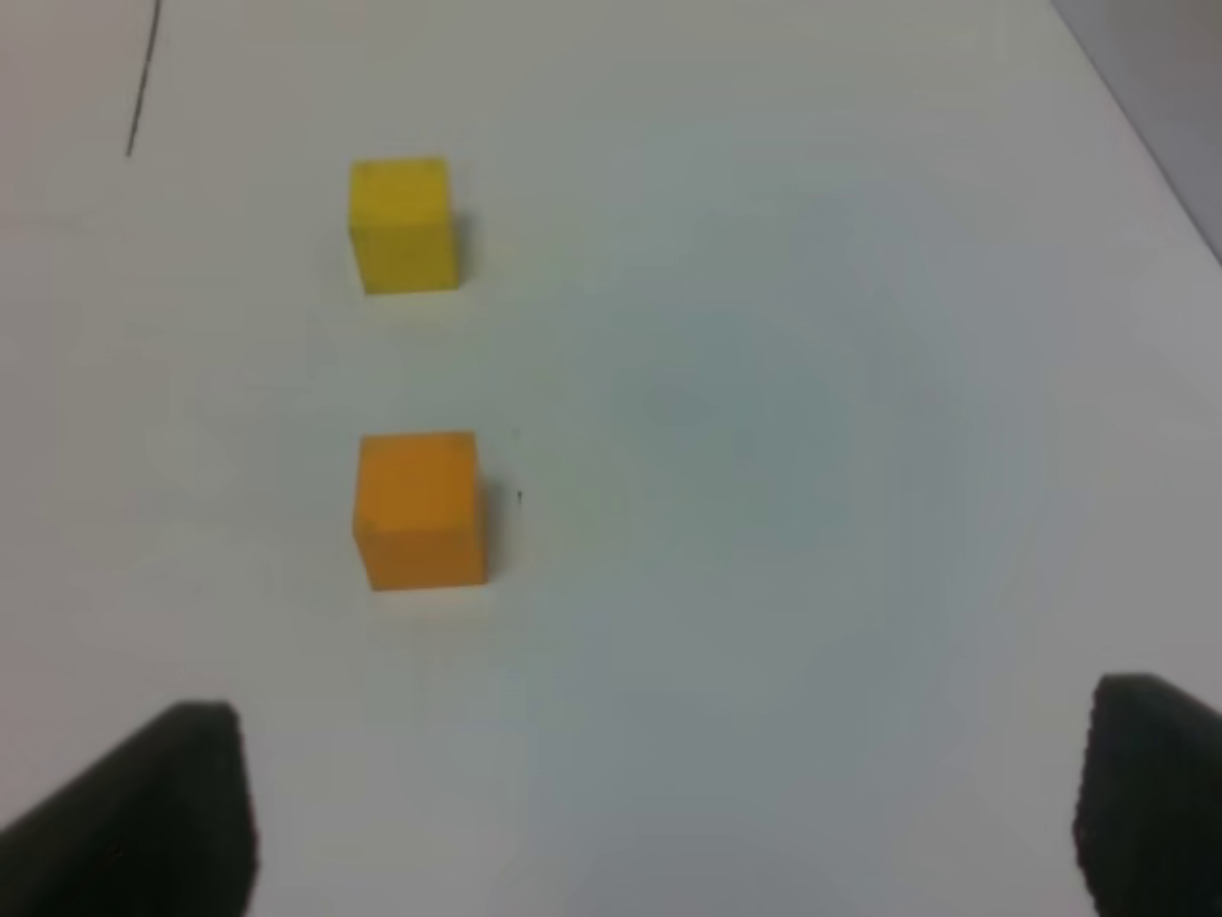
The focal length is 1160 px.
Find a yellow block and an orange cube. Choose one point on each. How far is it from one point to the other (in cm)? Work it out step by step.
Yellow block: at (401, 220), depth ≈ 47.4 cm
Orange cube: at (417, 516), depth ≈ 38.3 cm
Offset in the image plane ≈ 11.8 cm
Depth offset = 47.4 - 38.3 = 9.1 cm
Distance = √(offset in the image plane² + depth offset²) = √(11.8² + 9.1²) = 14.9 cm
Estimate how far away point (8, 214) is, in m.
0.538
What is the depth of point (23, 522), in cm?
43.1
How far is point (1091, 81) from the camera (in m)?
0.611
